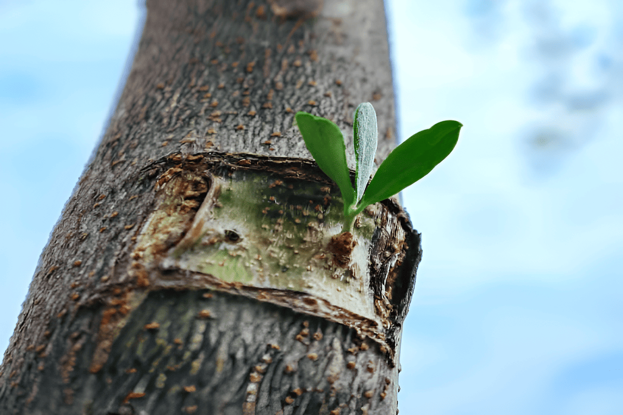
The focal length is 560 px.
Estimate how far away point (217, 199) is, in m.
0.15
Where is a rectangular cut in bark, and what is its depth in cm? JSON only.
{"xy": [276, 239], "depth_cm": 15.3}
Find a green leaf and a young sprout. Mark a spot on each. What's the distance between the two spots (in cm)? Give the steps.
Green leaf: at (412, 161), depth ≈ 14.9 cm
Young sprout: at (365, 150), depth ≈ 15.3 cm
Offset across the image ≈ 1.3 cm
Depth offset = 15.3 - 14.9 = 0.4 cm
Straight-line distance = √(offset across the image² + depth offset²) = √(1.3² + 0.4²) = 1.4 cm
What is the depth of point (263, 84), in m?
0.20
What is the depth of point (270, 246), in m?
0.15
